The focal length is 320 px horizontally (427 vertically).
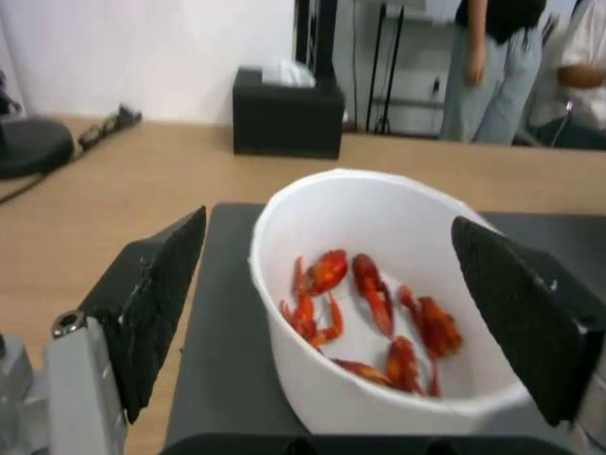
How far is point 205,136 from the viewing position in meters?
0.643

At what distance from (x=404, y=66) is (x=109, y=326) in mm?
3003

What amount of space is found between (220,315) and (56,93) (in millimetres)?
581

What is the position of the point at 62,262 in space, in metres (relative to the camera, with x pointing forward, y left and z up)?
(0.372, 0.284, -0.031)

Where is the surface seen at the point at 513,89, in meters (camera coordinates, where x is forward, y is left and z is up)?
(1.548, -1.031, 0.508)

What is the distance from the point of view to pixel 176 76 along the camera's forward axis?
0.649 m

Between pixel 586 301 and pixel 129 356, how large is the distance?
0.116 m

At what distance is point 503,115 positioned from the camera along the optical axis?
160.5 centimetres

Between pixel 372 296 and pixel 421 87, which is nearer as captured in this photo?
pixel 372 296

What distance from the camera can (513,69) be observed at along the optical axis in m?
1.511

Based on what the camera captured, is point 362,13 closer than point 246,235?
No

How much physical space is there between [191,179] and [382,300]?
34.8 cm

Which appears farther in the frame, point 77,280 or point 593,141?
point 593,141

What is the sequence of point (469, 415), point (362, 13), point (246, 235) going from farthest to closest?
point (362, 13), point (246, 235), point (469, 415)

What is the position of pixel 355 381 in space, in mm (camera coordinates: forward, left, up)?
(183, -30, -66)

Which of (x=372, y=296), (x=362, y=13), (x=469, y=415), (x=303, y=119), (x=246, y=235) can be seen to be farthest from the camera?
(x=362, y=13)

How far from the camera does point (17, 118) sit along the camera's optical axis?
60.9cm

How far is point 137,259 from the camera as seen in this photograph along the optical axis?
0.305 feet

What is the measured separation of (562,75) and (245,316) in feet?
6.805

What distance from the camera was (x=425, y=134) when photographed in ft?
9.763

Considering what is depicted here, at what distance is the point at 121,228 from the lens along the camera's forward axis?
425mm

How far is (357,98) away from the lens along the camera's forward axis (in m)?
2.807

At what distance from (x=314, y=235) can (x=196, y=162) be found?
0.997 feet
